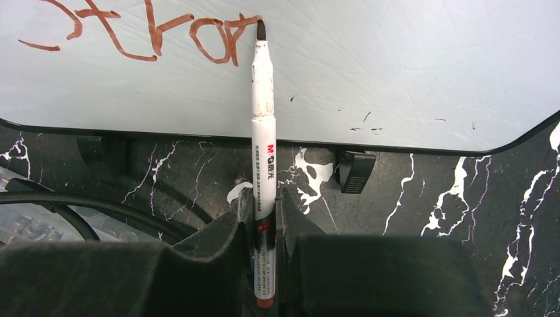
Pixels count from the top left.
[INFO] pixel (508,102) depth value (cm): 13.5
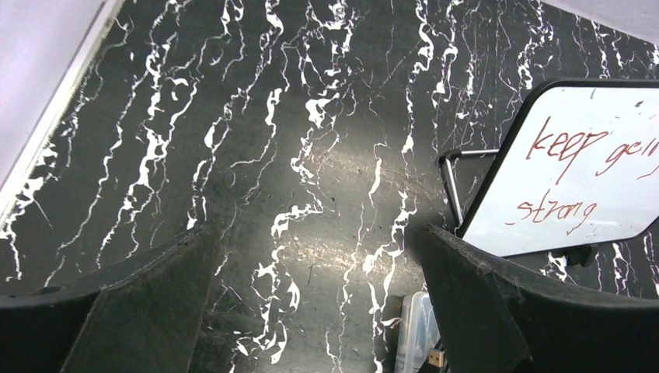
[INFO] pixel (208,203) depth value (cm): 35.2
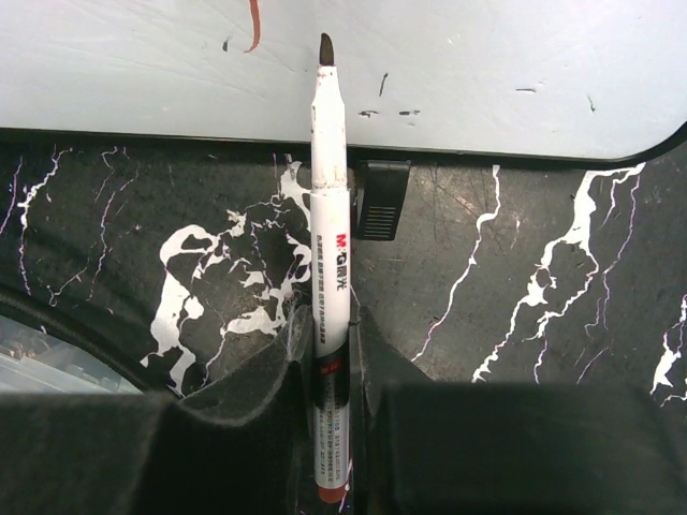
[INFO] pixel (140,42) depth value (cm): 11.4
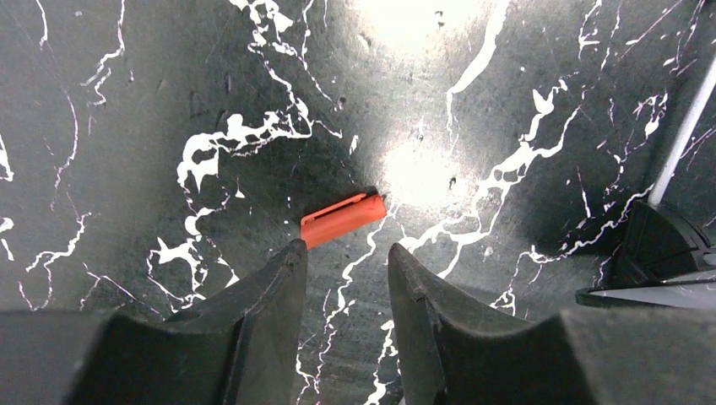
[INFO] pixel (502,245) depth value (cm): 19.1
